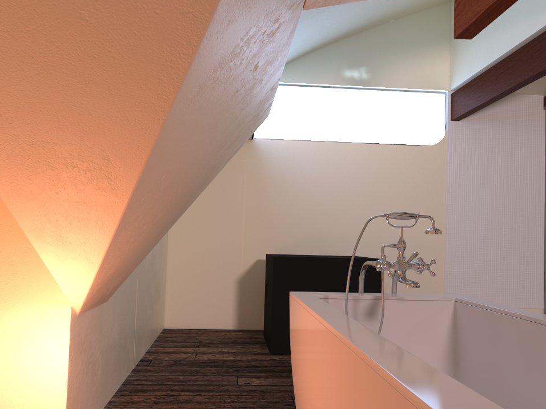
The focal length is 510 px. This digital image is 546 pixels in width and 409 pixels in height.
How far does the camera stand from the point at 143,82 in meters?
1.02

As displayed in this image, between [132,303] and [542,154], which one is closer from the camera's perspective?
[132,303]

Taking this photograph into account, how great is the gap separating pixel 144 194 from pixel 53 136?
37 cm

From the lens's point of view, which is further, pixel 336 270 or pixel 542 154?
pixel 542 154

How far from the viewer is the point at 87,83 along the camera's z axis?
102 centimetres

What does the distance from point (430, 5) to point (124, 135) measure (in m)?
5.12

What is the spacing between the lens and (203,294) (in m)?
4.98

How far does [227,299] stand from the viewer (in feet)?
16.4

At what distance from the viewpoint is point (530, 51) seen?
4.00 m

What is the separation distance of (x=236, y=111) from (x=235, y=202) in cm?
333

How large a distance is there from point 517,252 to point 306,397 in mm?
4262

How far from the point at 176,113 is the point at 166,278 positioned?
4017 millimetres

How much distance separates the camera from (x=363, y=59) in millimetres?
5367

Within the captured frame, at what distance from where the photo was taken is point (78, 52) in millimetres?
961

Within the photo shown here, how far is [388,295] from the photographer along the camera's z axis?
2.24m

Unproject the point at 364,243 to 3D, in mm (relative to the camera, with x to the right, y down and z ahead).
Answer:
(934, 403, 5155)

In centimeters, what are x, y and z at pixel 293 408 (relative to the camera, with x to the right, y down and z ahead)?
(11, 109, 265)

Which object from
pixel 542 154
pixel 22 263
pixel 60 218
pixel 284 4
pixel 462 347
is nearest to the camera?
pixel 284 4

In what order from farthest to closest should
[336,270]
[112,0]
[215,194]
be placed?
1. [215,194]
2. [336,270]
3. [112,0]

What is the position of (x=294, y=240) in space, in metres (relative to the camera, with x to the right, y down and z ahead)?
(0.22, 0.36, 5.10)

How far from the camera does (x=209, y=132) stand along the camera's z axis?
1632 mm

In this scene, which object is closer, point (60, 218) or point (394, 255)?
point (60, 218)

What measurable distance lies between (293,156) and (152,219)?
3382mm
